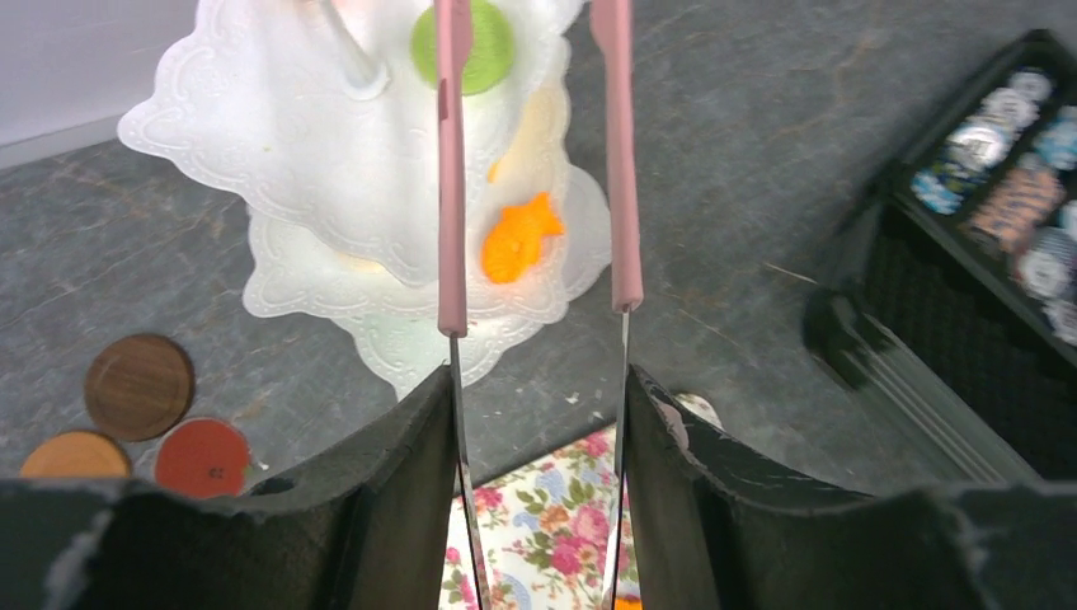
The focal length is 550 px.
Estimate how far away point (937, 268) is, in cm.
44.0
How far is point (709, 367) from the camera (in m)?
0.477
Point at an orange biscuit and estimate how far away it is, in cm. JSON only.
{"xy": [521, 238], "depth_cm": 34.1}
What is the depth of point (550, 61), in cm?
23.0
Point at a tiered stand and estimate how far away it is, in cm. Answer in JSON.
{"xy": [292, 165], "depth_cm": 22.8}
